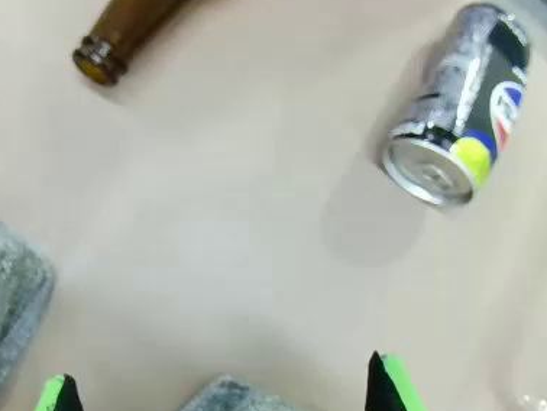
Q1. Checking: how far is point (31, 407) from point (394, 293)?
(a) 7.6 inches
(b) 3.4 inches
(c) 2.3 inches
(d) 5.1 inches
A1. a

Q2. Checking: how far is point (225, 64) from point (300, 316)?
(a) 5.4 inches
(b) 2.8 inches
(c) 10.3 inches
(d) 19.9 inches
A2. a

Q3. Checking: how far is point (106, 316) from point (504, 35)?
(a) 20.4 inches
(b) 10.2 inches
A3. b

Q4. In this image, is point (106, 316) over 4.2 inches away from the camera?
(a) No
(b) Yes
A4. b

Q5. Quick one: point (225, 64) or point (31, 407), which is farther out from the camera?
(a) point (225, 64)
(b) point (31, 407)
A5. a

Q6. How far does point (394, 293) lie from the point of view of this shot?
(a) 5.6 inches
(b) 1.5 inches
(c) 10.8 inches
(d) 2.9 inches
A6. c

